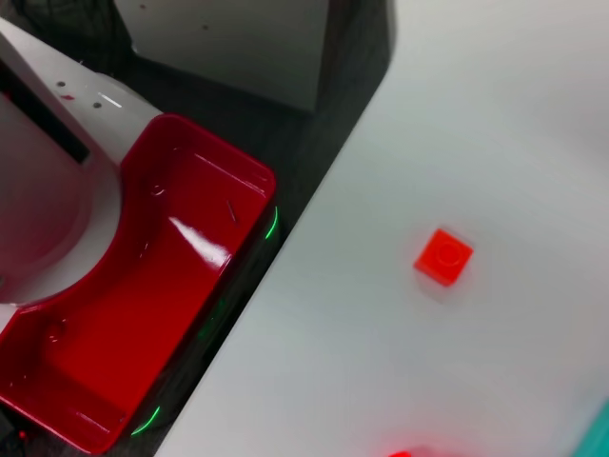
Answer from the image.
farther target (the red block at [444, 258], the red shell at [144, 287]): the red shell
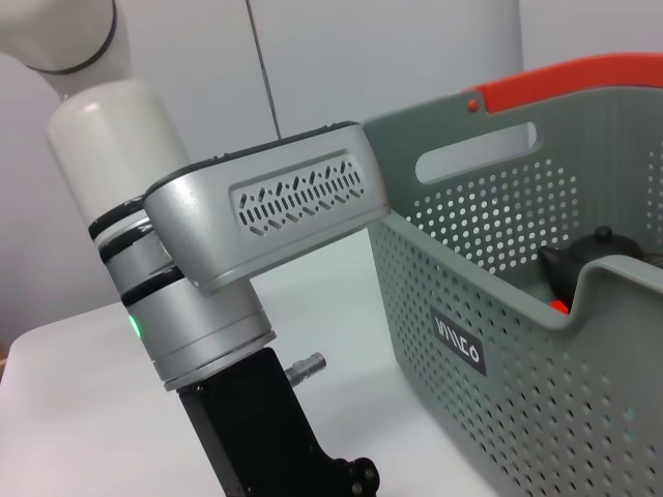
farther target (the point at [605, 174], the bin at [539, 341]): the point at [605, 174]
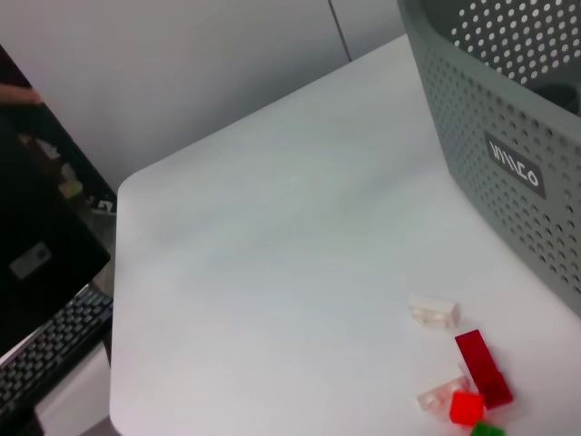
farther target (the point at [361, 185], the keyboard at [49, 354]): the keyboard at [49, 354]
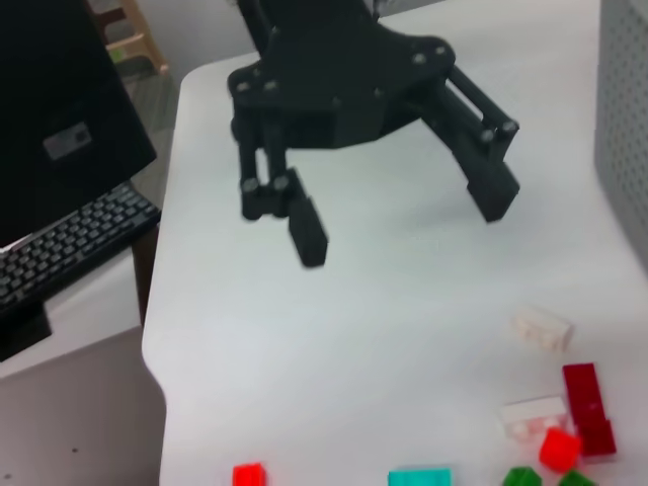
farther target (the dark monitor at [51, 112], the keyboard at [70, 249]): the keyboard
